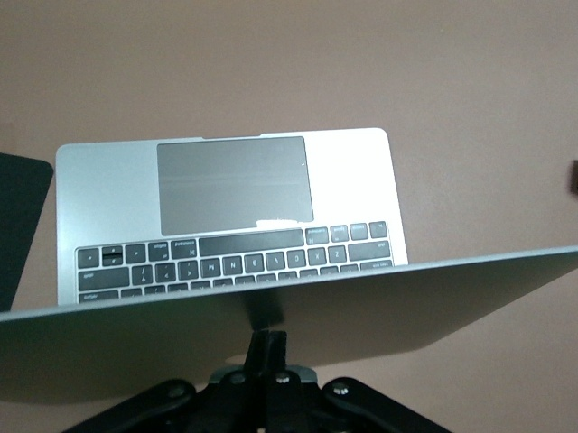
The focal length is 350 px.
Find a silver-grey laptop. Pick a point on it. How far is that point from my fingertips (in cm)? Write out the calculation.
Where the fingertips would meet: at (269, 352), depth: about 16.4 cm
Silver-grey laptop: at (159, 216), depth: about 30.3 cm
Ahead = object depth - fingertip depth = 30.3 - 16.4 = 13.9 cm
Right of the fingertips: about -10.5 cm
Down from the fingertips: about -6.5 cm
Total distance = sqrt(ahead^2 + right^2 + down^2) = sqrt(13.9^2 + (-10.5)^2 + (-6.5)^2) = 18.6 cm
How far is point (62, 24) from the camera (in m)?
0.329
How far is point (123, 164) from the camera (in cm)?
30.7
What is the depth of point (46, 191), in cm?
30.1
